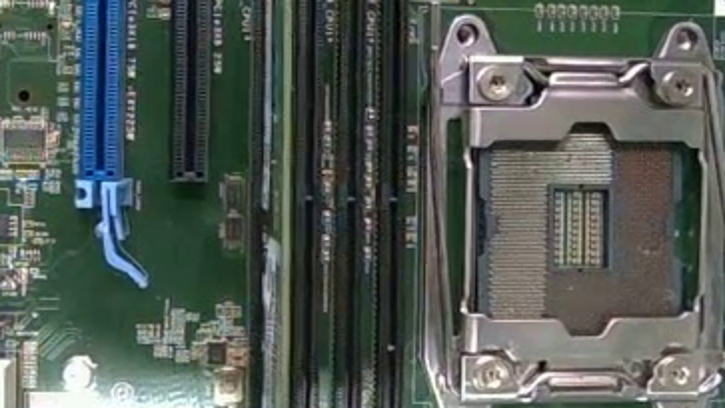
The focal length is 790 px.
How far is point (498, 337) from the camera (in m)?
0.19
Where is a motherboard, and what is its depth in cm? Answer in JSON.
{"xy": [184, 63], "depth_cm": 18.8}
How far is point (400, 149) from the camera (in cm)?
19.1
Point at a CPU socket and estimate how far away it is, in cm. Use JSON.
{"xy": [580, 233], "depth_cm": 19.2}
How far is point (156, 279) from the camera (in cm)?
18.9
